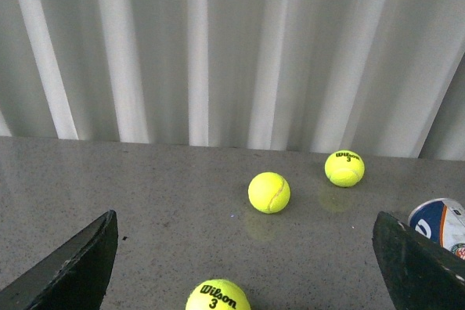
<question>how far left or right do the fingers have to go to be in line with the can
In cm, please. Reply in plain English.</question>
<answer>Measured left/right from the fingertips, the can sits 25.8 cm right.</answer>
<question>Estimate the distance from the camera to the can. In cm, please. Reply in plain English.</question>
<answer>From the viewpoint of this photo, the can is 36.8 cm away.</answer>
